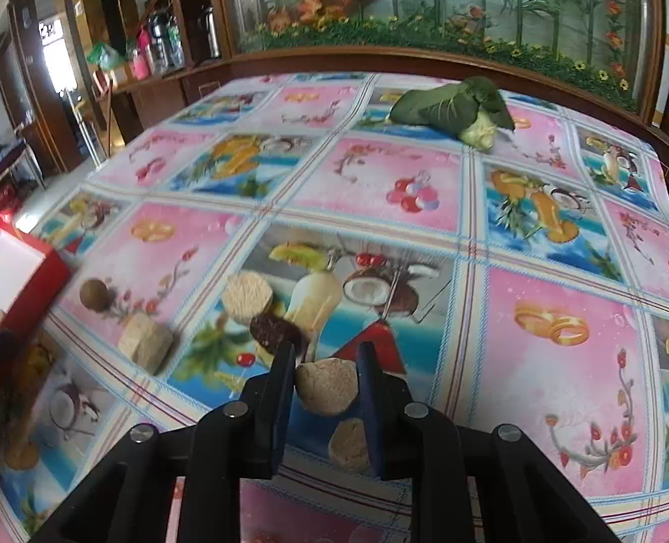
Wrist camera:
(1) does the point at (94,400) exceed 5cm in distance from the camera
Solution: yes
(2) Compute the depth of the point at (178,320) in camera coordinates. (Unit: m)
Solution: Looks like 0.160m.
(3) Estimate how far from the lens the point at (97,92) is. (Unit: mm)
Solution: It's about 1262mm away.
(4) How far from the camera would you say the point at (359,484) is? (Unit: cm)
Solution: Looks like 10.2cm.
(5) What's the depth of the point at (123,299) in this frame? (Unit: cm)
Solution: I'd estimate 17.3cm.
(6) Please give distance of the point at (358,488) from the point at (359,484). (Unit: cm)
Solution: About 0.2cm, straight-line.
